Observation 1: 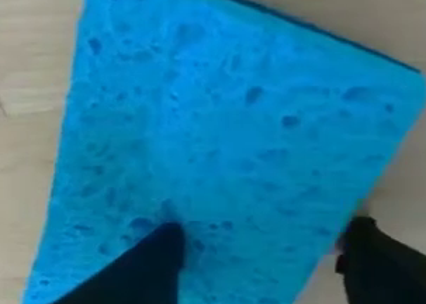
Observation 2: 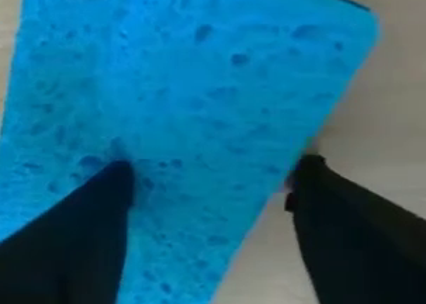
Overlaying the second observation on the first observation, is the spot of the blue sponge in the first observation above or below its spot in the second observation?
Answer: below
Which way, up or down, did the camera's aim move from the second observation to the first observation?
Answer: up
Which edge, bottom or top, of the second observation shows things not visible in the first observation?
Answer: bottom
